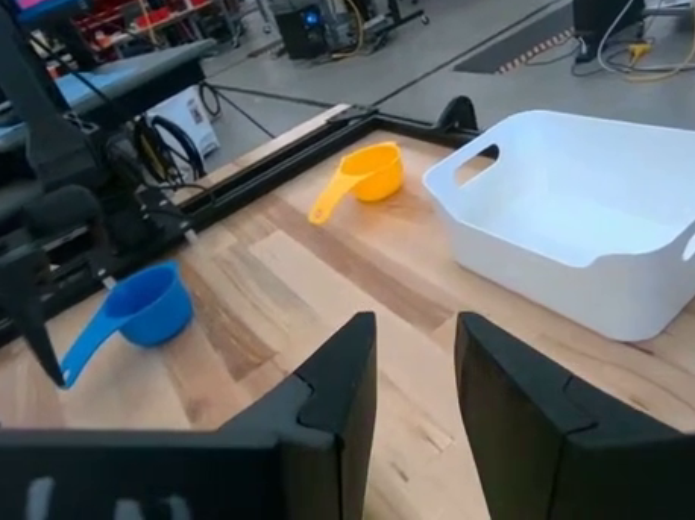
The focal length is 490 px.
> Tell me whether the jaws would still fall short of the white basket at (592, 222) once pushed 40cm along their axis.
no
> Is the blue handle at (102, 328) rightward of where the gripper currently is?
no
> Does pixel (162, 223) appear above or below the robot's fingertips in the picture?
above
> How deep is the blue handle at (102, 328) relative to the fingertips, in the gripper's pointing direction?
28.6cm
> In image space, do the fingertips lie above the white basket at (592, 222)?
no
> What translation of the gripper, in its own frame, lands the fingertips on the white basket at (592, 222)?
17.8cm to the right; 6.8cm down; 31.0cm forward
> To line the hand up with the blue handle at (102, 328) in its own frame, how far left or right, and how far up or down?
25.1cm to the left; 16.0cm down
